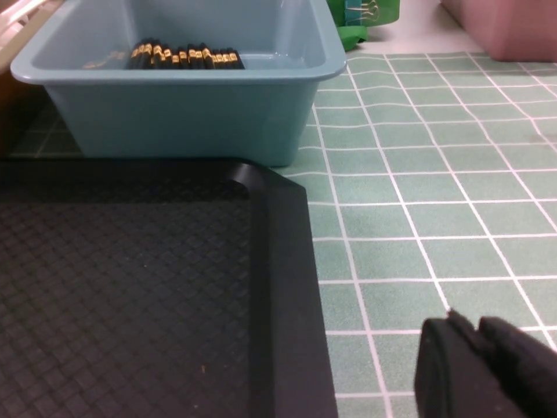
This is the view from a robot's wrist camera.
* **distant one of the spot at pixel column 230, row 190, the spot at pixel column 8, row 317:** the spot at pixel column 230, row 190
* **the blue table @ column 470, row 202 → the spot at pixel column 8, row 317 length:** 31.3 centimeters
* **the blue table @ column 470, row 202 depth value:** 38.8 centimeters
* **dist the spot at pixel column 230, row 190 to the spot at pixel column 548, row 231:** 22.4 centimeters
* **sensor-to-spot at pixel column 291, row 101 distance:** 37.9 centimeters
